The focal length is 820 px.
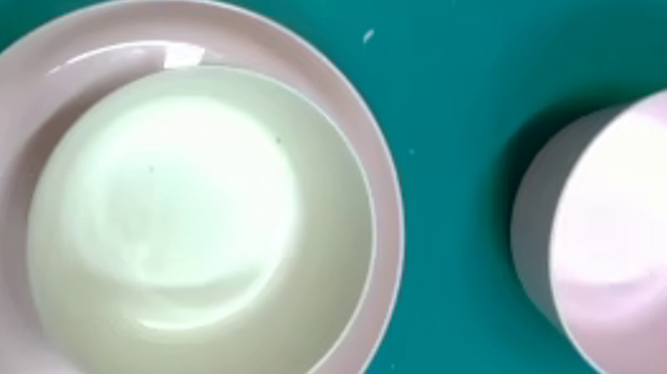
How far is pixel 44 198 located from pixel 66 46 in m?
0.055

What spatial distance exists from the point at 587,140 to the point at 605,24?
0.233 ft

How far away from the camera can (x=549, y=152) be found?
35.1 centimetres

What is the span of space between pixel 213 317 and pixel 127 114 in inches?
3.43

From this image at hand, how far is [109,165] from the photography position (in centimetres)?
30.2

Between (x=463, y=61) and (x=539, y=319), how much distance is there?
0.384 feet

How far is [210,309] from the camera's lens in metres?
0.324

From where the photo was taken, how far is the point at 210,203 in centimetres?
31.8

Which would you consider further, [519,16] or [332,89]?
[519,16]

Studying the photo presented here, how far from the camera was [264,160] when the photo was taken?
0.321 m

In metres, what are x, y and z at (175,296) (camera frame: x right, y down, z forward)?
(-0.062, 0.043, 0.319)

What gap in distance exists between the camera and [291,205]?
328mm

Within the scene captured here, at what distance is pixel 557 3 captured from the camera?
0.364m

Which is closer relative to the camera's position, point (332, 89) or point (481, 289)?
point (332, 89)

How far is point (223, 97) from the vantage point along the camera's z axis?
0.302 meters

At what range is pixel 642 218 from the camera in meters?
0.381

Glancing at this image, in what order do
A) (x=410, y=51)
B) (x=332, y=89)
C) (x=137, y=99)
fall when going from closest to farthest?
(x=137, y=99), (x=332, y=89), (x=410, y=51)

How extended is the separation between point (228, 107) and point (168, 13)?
4.2 cm

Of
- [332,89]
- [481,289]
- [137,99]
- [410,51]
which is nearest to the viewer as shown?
[137,99]

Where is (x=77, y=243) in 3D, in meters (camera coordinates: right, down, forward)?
(-0.096, 0.022, 0.297)

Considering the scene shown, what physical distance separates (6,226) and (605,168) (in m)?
0.243

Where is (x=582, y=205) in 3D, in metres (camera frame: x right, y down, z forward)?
(0.100, 0.007, 0.368)

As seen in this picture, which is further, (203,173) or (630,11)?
(630,11)
